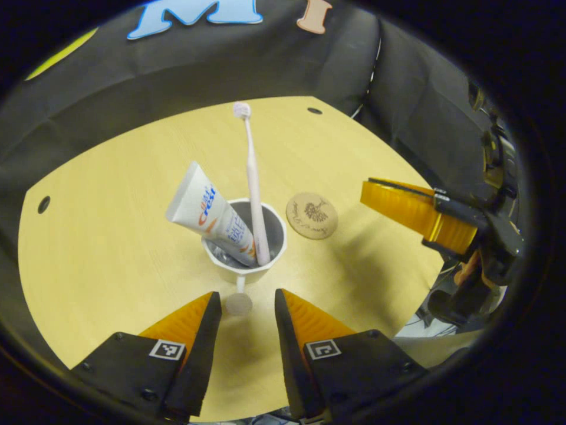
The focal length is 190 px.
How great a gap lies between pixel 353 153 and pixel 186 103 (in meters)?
0.455

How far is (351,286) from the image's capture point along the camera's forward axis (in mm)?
249

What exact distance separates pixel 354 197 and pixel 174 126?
0.468 metres

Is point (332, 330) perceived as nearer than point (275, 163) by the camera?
Yes

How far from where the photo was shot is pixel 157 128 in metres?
0.358

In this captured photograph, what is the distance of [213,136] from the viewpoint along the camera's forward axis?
37.8 centimetres

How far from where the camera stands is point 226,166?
1.089ft

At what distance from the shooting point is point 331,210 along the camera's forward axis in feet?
1.043

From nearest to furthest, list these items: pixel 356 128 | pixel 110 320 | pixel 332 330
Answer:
pixel 332 330, pixel 110 320, pixel 356 128

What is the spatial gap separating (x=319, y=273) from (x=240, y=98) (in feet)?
1.777

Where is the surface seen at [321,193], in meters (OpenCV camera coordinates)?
(0.072, -0.038, 0.336)

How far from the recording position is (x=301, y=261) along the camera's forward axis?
256 millimetres

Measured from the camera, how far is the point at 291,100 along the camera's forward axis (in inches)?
21.59

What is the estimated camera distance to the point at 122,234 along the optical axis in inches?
8.29

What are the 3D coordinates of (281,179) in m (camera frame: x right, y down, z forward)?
(-0.002, -0.069, 0.337)

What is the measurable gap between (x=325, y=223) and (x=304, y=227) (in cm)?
4.0

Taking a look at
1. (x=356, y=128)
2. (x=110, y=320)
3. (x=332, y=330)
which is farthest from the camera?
(x=356, y=128)

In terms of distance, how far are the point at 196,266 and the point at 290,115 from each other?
519mm

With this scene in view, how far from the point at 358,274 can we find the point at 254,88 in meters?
0.578

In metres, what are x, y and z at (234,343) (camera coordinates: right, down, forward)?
(-0.050, 0.188, 0.175)

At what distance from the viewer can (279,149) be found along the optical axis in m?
0.390

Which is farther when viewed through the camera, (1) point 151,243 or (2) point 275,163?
(2) point 275,163

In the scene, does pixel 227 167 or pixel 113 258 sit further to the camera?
pixel 227 167
